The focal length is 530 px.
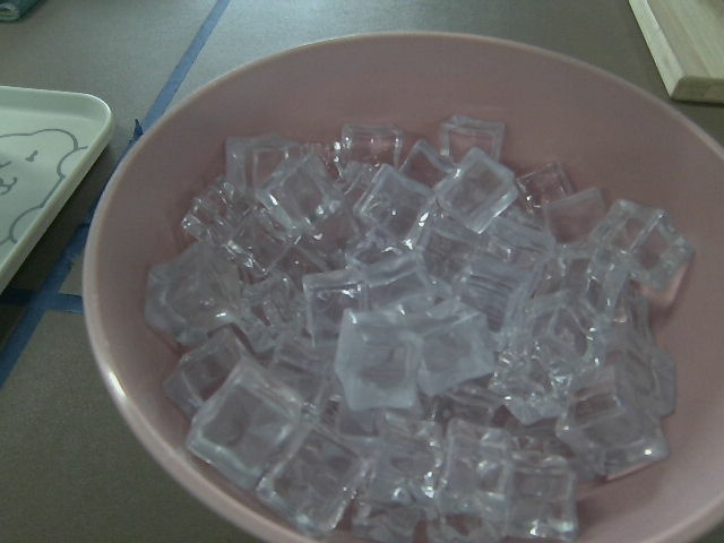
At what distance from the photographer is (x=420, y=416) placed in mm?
164

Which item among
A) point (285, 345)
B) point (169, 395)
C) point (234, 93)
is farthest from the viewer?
point (234, 93)

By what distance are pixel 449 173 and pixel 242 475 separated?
0.144m

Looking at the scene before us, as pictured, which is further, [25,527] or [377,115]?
[377,115]

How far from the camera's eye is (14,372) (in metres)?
0.228

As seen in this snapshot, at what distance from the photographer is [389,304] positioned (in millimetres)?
182

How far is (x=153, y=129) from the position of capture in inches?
7.65

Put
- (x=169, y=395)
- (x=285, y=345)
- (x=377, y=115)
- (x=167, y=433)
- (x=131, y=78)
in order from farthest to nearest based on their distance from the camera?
(x=131, y=78)
(x=377, y=115)
(x=285, y=345)
(x=169, y=395)
(x=167, y=433)

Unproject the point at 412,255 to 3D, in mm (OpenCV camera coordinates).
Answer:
(18, -7, 189)

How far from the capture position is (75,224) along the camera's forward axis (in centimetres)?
28.2

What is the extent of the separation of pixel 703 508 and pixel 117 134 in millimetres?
343

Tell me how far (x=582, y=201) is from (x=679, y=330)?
59 mm

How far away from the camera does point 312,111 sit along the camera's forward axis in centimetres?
22.9

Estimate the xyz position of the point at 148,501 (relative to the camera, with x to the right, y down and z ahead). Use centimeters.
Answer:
(-8.0, 8.5, 19.6)

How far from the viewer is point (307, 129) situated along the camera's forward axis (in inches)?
9.14

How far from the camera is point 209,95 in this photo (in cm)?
20.6

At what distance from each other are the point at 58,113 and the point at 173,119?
0.192m

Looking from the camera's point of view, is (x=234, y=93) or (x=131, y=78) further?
(x=131, y=78)

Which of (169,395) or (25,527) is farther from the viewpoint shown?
(25,527)

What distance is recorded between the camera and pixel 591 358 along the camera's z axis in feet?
0.569

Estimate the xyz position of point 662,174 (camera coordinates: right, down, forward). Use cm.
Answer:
(10.9, -3.6, 19.1)

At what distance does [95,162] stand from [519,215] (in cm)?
24.8

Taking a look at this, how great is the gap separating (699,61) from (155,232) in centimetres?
37.3
